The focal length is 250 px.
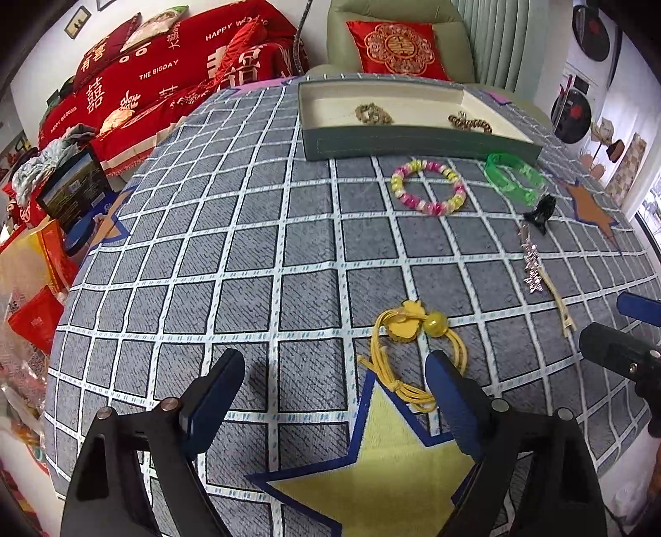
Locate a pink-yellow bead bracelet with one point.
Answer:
(427, 186)

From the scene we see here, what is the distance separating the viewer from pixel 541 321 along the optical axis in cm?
12.4

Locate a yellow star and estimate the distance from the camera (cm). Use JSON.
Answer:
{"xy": [383, 466], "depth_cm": 9.3}

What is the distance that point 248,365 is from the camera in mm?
122

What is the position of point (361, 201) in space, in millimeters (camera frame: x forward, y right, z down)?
(182, 21, -60)

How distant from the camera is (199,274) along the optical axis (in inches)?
6.06

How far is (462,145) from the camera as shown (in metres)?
0.205

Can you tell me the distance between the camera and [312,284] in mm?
146

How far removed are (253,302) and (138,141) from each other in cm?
123.6

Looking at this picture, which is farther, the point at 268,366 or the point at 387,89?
the point at 387,89

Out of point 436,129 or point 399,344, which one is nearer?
point 399,344

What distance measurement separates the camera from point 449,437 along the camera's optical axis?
9.8 cm

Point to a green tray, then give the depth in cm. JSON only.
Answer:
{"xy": [417, 142], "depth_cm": 20.4}

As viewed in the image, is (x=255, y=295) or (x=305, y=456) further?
(x=255, y=295)

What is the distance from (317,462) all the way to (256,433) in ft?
0.104

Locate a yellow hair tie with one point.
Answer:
[413,347]

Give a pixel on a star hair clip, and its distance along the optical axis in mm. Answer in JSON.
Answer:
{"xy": [533, 264], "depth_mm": 141}

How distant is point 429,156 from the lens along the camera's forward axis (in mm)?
218

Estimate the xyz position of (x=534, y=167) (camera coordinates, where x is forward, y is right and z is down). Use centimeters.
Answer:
(22.5, 25.8, -14.9)

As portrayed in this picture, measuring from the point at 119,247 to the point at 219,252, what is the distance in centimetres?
12.2

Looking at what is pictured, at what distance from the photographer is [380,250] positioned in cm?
15.7

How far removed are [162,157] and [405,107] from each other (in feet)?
1.148

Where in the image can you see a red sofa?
[144, 83]
